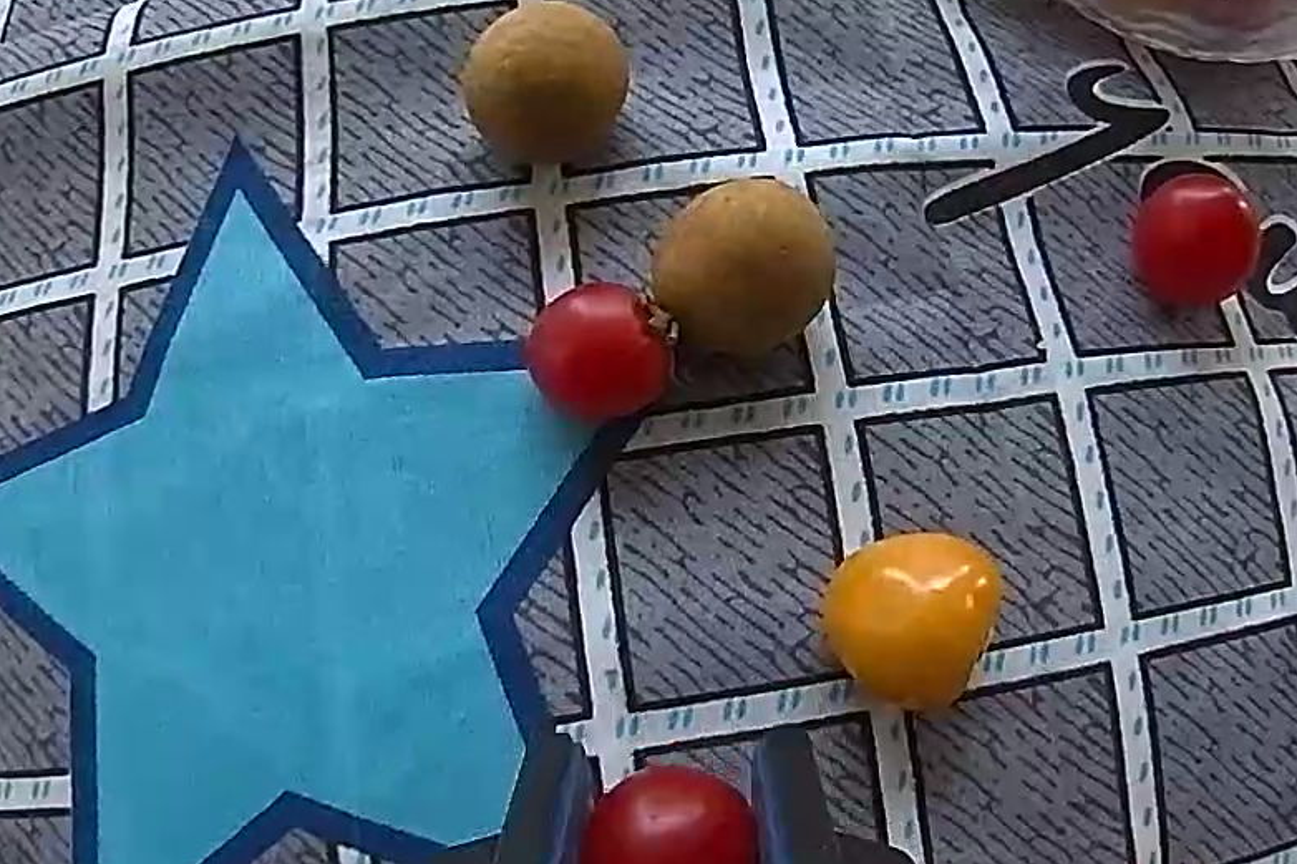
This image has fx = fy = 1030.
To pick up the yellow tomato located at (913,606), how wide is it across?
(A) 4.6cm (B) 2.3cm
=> (B)
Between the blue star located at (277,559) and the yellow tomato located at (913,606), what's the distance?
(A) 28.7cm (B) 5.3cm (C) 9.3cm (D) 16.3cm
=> (C)
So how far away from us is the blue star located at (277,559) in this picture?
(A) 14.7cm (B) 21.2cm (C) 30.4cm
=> (A)
